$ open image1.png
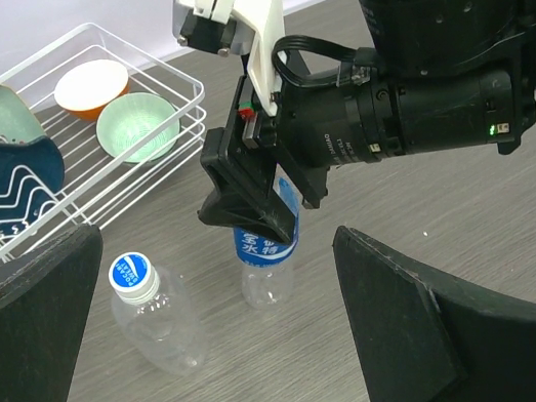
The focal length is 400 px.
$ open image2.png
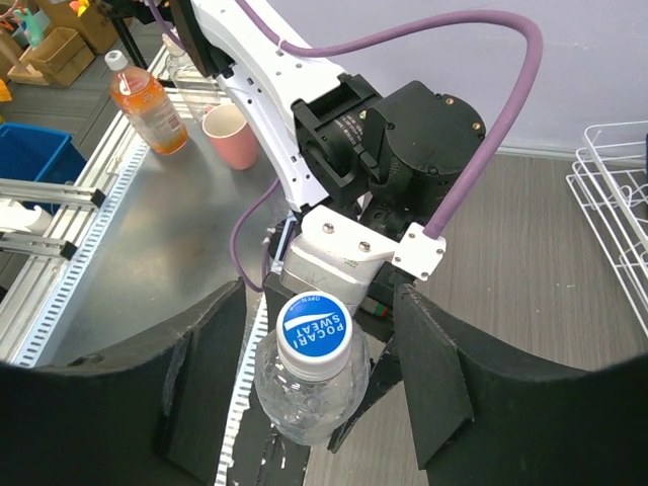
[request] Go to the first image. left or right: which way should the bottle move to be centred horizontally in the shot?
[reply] right
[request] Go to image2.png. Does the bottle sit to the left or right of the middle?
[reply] left
